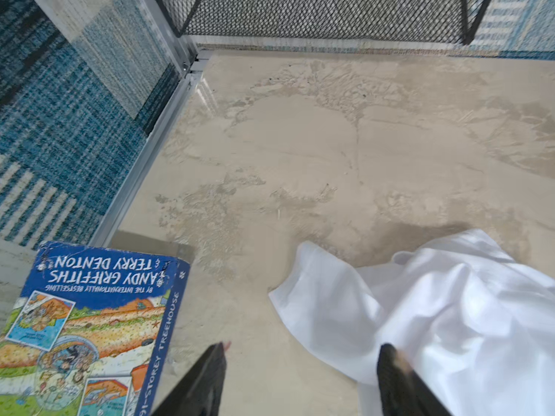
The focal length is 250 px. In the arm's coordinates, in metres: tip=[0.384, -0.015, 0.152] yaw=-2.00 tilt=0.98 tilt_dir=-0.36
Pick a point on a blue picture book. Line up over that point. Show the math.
Blue picture book: pixel (84, 339)
Going straight down, the gripper lands at: (314, 362)
Offset right in the picture ≈ -0.194 m
Offset up in the picture ≈ 0.018 m
Picture right, in the arm's axes = (cos(yaw), sin(yaw)) = (cos(-2.00), sin(-2.00)) = (-0.416, -0.909)
Picture up, in the arm's axes = (-sin(yaw), cos(yaw)) = (0.909, -0.416)
Move = offset right × picture right + offset up × picture up = -0.194 × (-0.416, -0.909) + 0.018 × (0.909, -0.416) = (0.097, 0.169) m
Goal = tip + move = (0.384, -0.015) + (0.097, 0.169) = (0.481, 0.154) m
Length of the move = √(0.097² + 0.169²) = 0.195 m
Already lined up (within 0.02 m)? 0.195 ≥ 0.02, so no
